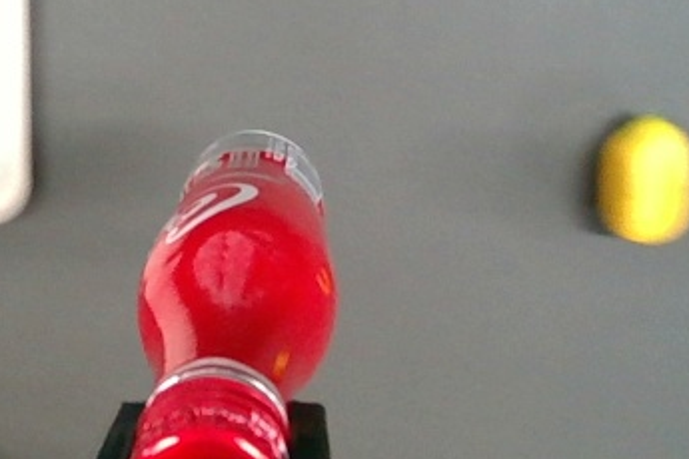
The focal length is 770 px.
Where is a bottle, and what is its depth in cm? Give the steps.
Pixel: (236, 298)
Endpoints: (138, 317), (316, 368)
Size in the image = √((316 − 138)² + (368 − 317)²) = 185 px
True size ≈ 4.1 cm
Depth = focal length × true size ÷ size in the image = 770 × 4.1 ÷ 185 = 17.1 cm
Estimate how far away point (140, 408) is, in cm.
14.5
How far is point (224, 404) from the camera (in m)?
0.12
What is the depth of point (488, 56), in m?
0.51
